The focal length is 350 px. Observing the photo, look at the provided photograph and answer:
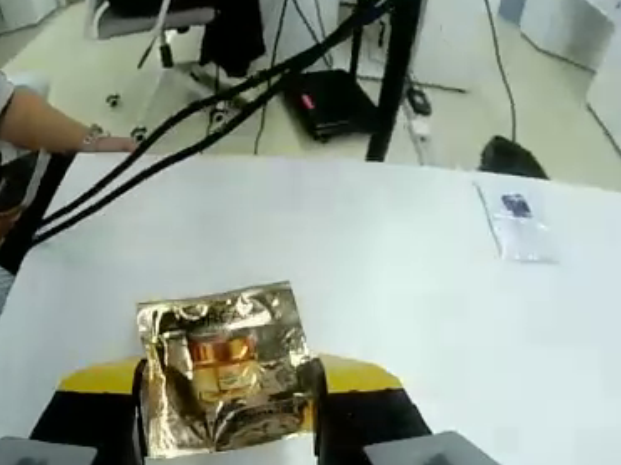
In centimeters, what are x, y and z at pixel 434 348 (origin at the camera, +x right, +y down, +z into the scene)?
(6.5, 5.9, 16.6)

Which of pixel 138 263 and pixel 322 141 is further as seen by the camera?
pixel 322 141

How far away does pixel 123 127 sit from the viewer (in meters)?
1.336

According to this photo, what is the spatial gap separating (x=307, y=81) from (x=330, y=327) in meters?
1.456

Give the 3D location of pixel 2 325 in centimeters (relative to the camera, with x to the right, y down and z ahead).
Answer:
(-16.5, 5.8, 13.6)

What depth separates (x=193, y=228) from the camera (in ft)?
0.627

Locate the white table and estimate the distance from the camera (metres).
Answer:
(442, 363), 0.162 metres

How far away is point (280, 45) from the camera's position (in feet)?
4.799

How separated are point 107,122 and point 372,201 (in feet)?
5.075

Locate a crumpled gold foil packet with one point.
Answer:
[226,365]

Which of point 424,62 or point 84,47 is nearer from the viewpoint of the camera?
point 424,62

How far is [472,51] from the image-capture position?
1.525 meters

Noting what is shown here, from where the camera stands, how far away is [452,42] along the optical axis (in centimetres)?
148.7

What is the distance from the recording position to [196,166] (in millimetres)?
218

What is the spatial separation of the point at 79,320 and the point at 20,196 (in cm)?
21.0

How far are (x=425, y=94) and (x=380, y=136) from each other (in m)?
1.280

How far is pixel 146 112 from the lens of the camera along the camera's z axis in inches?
53.21

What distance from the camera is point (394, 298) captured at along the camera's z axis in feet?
0.592

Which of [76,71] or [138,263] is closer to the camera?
[138,263]

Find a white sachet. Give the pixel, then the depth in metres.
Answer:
(516, 221), 0.221 metres
